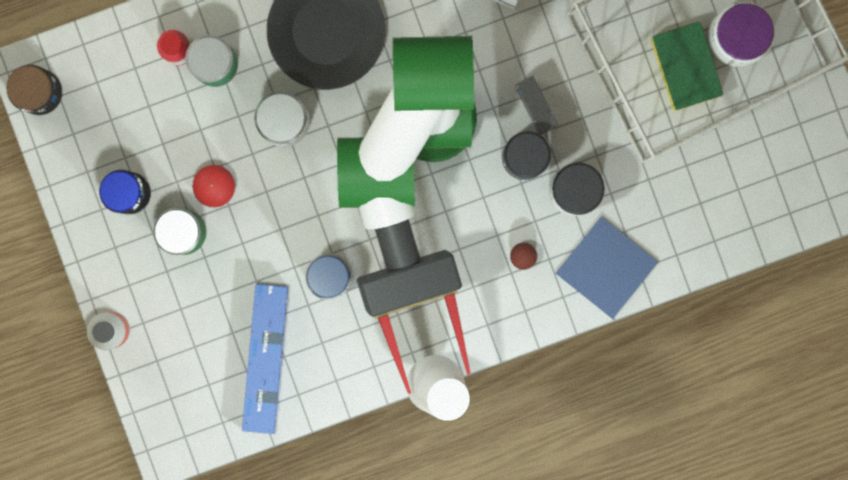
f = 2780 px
Q1. What's the z-distance of the can located at (211, 61) from the camera? No need to be exact.
A1. That's 13 feet.

Q2. Based on this photo, what's the distance between the jar located at (741, 34) and the bottle located at (173, 47)? No need to be exact.
A2. Looks like 3 feet.

Q3. What's the camera's distance to the bottle located at (173, 47)? No need to be exact.
A3. It's roughly 13 feet from the lens.

Q4. Give me the depth of the jar located at (741, 34). No need to be exact.
A4. Around 13 feet.

Q5. Checking: how far is the surface at (98, 4) from my camera right now? No need to be exact.
A5. About 16 feet.

